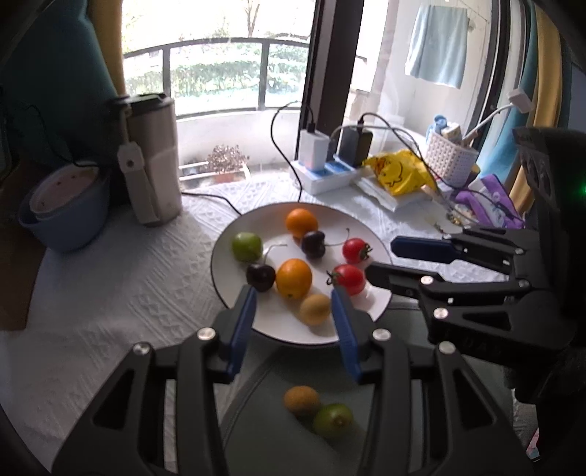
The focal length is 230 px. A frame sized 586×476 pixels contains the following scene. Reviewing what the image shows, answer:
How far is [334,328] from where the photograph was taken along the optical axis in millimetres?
180

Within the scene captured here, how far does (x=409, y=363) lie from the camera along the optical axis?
0.06 meters

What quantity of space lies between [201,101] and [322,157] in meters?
1.60

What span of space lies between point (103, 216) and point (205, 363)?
282mm

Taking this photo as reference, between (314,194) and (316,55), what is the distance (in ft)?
0.92

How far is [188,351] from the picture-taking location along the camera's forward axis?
0.221 feet

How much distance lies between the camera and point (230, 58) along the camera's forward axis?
4.145 feet

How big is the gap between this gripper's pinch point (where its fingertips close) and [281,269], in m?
0.06

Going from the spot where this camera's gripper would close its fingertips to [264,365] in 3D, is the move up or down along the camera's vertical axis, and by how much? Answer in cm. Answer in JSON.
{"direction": "down", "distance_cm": 6.9}

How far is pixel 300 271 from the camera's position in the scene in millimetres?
190

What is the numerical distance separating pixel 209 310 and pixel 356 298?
0.14 metres

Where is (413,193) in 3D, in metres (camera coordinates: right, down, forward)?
(0.209, -0.073, 0.340)

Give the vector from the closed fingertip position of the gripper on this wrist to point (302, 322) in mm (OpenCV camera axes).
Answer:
(10, 41, 54)

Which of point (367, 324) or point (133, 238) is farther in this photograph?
point (133, 238)

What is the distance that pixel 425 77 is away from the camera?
3.526 feet

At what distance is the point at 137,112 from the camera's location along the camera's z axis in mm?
154

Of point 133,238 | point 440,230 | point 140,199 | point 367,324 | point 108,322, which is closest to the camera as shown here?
point 367,324

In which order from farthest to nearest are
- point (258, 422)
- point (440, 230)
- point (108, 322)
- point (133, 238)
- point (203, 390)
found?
point (440, 230), point (133, 238), point (108, 322), point (258, 422), point (203, 390)

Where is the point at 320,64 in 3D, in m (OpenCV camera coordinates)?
(0.054, -0.318, 0.323)

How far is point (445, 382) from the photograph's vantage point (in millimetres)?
48

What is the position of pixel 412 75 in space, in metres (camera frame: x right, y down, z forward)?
(0.865, -1.144, 1.115)

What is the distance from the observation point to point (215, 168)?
4.781 feet

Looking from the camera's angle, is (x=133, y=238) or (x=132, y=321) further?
(x=133, y=238)

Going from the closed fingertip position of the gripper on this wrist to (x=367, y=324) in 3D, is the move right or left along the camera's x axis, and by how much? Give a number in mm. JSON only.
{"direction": "right", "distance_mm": 32}

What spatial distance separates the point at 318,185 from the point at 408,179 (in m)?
0.14

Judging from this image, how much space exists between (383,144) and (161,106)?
1961mm
